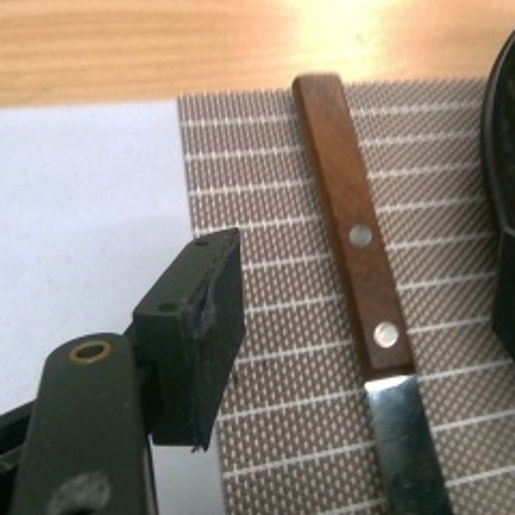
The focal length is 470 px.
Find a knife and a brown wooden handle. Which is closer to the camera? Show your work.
Knife: at (406, 451), depth ≈ 10.8 cm
Brown wooden handle: at (333, 144), depth ≈ 13.8 cm
Comparison: 10.8 < 13.8
Closer to the camera: knife
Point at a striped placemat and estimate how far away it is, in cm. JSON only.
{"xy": [297, 453], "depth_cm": 11.0}
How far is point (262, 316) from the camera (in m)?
0.123
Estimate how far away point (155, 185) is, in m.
0.135
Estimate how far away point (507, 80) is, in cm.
13.9
